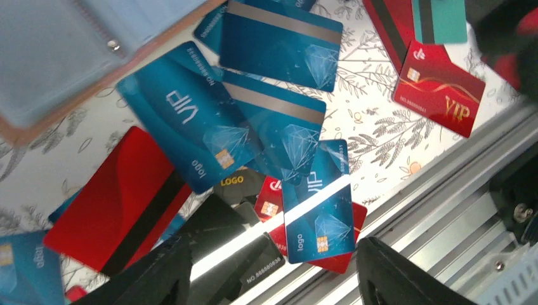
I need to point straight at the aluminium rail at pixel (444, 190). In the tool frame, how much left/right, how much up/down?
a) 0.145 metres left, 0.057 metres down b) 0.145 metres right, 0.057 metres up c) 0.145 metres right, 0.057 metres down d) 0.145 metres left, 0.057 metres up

c) 0.145 metres right, 0.057 metres down

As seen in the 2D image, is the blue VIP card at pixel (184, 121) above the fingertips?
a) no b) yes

b) yes

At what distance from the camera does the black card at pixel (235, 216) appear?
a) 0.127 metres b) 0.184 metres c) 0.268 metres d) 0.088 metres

b) 0.184 metres

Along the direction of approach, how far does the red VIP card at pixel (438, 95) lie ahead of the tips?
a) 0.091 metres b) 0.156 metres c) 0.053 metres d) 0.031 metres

b) 0.156 metres

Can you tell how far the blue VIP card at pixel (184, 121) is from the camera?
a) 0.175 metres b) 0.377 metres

a) 0.175 metres

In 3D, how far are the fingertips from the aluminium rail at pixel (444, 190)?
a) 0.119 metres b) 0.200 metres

b) 0.200 metres

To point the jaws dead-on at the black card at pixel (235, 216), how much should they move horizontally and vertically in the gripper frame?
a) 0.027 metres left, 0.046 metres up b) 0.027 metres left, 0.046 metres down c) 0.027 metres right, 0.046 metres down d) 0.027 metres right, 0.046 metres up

b) 0.027 metres left, 0.046 metres down

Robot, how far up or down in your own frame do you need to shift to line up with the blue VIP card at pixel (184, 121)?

0.015 metres up

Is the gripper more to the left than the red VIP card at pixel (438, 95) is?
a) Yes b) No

a) Yes

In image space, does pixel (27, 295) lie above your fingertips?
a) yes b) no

b) no

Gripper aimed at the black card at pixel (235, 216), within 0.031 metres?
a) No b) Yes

a) No

